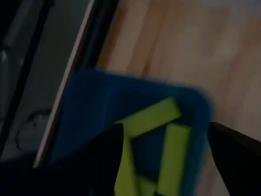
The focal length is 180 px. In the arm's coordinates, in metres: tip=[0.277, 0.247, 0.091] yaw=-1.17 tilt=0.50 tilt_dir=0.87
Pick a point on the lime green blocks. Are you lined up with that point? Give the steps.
Lime green blocks: pixel (151, 116)
Spot straight below the gripper: (176, 125)
Error right in the picture ~ -0.027 m
Error up in the picture ~ 0.008 m
Picture right, in the arm's axes = (cos(yaw), sin(yaw)) = (cos(-1.17), sin(-1.17)) = (0.390, -0.921)
Picture up, in the arm's axes = (-sin(yaw), cos(yaw)) = (0.921, 0.390)
Move = error right * picture right + error up * picture up = -0.027 * (0.390, -0.921) + 0.008 * (0.921, 0.390) = (-0.003, 0.028) m
New position = tip + move = (0.277, 0.247) + (-0.003, 0.028) = (0.274, 0.275) m
Length of the move = sqrt((-0.003)**2 + 0.028**2) = 0.028 m
Lined up (within 0.02 m)? 0.028 >= 0.02, so no
